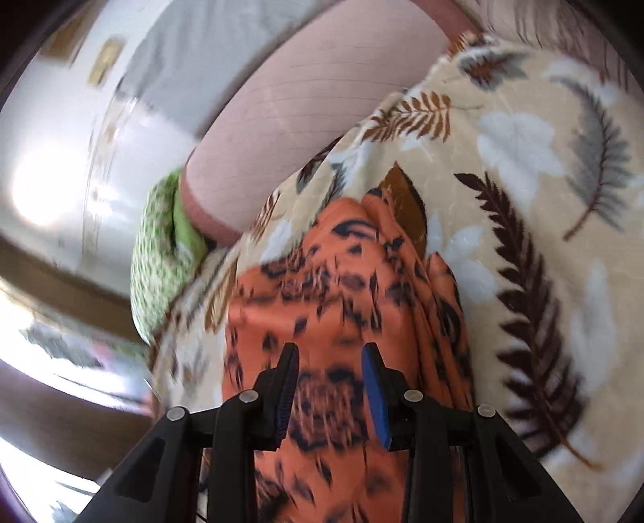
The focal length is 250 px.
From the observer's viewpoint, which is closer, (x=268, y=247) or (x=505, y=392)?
(x=505, y=392)

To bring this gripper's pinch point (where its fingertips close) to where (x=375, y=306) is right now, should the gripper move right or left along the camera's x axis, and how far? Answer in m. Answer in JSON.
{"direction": "right", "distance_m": 0.031}

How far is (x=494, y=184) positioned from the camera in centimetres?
15.3

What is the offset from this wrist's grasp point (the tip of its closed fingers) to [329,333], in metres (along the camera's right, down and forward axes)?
(0.002, 0.001, 0.049)

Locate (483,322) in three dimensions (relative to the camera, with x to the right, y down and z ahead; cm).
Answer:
(10.8, 2.7, 14.3)

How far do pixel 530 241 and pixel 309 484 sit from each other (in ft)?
0.73

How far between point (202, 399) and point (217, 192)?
17.02 inches

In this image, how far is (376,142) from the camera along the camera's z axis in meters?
0.28

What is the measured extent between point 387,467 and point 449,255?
0.16 m

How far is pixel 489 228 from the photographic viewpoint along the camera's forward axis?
15.6 centimetres

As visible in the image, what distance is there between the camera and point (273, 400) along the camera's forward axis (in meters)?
0.08

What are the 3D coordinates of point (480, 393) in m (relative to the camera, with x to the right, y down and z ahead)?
(0.101, 0.072, 0.126)

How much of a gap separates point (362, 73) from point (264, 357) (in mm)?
456

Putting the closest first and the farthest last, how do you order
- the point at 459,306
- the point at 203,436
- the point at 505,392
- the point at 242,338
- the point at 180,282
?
the point at 203,436 < the point at 505,392 < the point at 459,306 < the point at 242,338 < the point at 180,282

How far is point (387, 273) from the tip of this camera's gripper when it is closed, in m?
0.07

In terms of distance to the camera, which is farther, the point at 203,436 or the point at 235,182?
the point at 235,182

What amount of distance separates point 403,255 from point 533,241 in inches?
3.96

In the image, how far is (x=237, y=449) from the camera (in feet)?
0.17

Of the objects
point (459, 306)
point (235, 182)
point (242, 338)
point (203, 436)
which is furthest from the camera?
point (235, 182)

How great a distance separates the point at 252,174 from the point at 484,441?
0.52 m

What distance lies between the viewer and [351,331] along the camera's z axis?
0.16 m

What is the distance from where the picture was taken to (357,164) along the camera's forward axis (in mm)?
281

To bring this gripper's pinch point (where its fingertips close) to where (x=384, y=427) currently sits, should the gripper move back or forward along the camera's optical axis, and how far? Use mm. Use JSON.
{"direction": "back", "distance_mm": 59}

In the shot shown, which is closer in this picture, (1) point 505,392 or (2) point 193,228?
(1) point 505,392

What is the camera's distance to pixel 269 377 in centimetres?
9.2

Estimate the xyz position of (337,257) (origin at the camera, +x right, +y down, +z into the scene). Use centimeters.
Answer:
(1.0, -2.1, 20.2)

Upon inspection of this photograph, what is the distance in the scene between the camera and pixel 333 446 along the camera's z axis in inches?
5.44
